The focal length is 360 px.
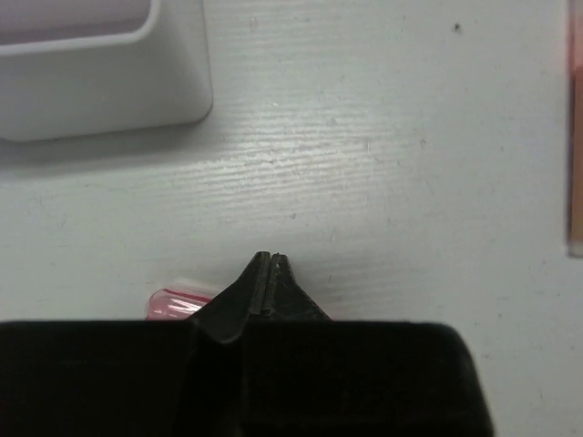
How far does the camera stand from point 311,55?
15.6 cm

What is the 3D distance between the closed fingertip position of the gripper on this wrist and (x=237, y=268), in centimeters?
1.6

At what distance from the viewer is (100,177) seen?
15.3 cm

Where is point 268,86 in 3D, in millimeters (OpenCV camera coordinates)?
(-7, -59, 155)

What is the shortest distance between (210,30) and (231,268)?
0.341 feet

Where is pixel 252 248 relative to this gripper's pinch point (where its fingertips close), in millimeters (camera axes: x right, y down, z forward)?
(-8, -6, 4)

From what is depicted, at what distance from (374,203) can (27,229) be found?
15.0cm

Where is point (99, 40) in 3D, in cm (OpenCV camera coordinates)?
(-4.4, -4.3, 8.4)

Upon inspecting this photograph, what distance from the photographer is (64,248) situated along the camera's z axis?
0.500 ft

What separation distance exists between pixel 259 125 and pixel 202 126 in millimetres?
24

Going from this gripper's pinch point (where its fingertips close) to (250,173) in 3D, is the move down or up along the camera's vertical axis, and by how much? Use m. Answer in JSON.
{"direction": "up", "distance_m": 0.038}

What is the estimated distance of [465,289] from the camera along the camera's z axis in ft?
0.506

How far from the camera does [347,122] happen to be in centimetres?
15.5

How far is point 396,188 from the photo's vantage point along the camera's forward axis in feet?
0.508

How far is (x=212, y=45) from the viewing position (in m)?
0.155

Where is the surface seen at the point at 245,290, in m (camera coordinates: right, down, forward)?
(-0.011, 0.019, 0.100)

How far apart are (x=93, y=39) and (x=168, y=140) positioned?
7.0cm

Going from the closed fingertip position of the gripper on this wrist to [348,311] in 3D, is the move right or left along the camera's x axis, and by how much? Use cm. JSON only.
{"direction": "right", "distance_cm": 3.3}

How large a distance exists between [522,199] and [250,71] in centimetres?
13.2

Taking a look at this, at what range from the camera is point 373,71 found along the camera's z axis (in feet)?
0.511

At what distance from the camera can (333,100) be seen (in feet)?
0.510

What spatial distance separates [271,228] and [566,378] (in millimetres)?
144
